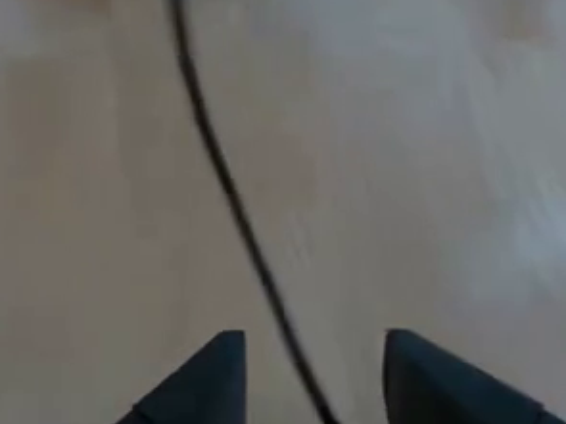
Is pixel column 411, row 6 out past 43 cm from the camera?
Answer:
no
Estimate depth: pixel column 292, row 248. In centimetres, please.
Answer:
15.1 cm
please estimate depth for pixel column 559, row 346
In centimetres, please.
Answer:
15.1 cm
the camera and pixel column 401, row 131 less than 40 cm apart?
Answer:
yes
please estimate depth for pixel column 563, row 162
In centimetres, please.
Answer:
20.2 cm
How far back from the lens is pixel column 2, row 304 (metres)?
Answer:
0.123 m
